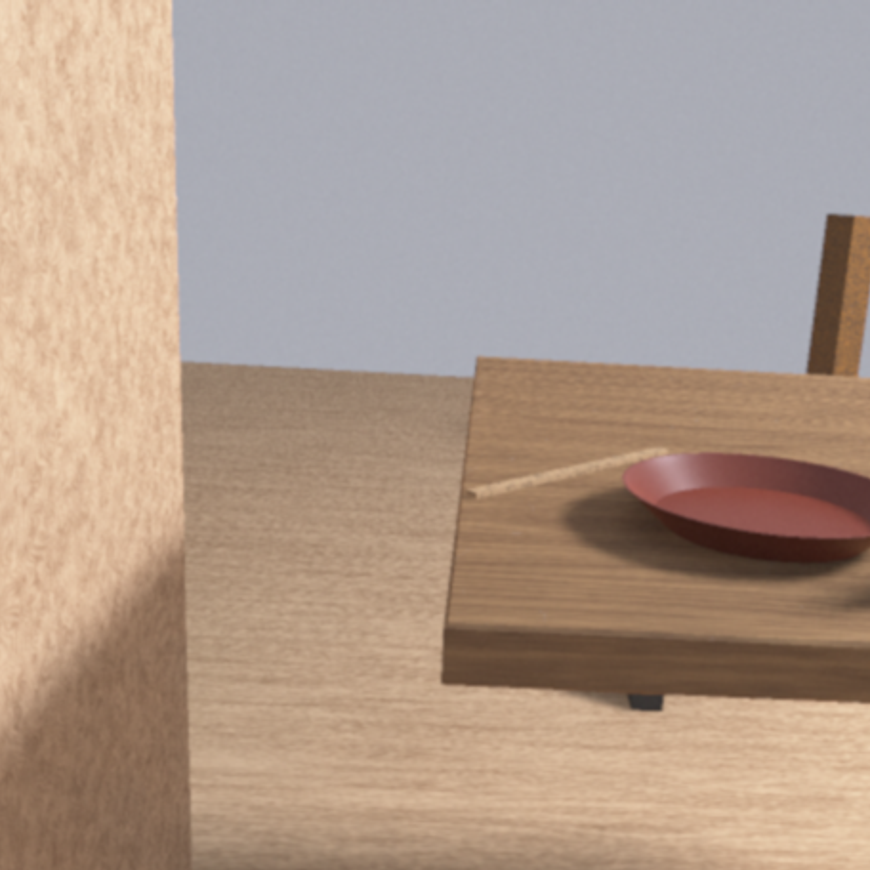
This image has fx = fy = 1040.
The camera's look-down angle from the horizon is 14°.
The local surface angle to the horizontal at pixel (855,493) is 42°.
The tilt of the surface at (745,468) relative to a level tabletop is 43°.
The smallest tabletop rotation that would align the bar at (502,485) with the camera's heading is 48°.
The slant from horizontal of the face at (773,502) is 0°.
